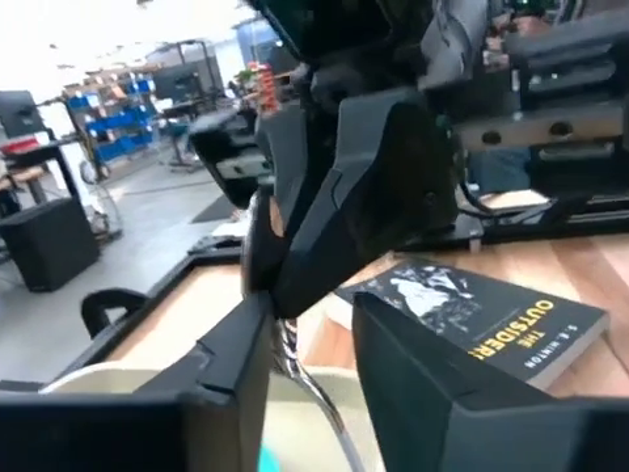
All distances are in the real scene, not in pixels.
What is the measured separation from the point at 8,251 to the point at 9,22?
2.591 m

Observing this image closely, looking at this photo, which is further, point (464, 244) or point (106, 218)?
point (106, 218)

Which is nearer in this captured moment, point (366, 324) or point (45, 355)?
point (366, 324)

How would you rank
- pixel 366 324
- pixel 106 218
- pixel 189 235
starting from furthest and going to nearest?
pixel 106 218 → pixel 189 235 → pixel 366 324

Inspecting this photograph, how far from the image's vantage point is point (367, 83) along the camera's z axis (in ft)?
0.549

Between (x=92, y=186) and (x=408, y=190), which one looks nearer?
(x=408, y=190)

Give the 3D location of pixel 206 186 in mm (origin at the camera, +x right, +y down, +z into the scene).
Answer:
(-1215, -549, 4669)

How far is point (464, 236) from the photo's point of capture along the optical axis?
541mm

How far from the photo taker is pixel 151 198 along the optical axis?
185.06 inches

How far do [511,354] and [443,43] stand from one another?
26.4 centimetres

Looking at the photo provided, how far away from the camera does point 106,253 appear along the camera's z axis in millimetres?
3381

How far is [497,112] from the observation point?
15.1 cm

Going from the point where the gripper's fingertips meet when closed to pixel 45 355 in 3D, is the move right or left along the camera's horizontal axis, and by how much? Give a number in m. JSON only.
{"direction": "left", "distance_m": 1.428}

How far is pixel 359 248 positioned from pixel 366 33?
0.285 ft

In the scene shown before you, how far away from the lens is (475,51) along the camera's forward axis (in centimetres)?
16.5

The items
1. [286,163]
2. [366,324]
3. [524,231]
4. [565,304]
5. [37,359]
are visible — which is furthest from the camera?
[37,359]

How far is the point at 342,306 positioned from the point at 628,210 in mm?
368

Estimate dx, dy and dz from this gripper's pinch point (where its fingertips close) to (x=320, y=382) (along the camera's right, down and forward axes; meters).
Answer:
(0.003, 0.102, 0.244)

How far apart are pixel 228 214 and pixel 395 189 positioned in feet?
11.771

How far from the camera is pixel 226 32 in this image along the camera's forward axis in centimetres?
516.9

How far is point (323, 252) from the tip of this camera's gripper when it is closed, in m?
0.024

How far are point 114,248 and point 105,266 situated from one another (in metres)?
0.376

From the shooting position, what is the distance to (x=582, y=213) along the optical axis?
1.789ft

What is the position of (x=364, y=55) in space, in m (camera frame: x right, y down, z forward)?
(0.019, -0.071, 0.168)

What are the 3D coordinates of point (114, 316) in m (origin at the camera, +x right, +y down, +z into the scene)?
(-0.274, 0.110, 0.558)

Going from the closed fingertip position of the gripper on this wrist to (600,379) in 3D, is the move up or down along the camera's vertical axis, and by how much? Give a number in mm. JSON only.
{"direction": "down", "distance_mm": 87}

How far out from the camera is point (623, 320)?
385 mm
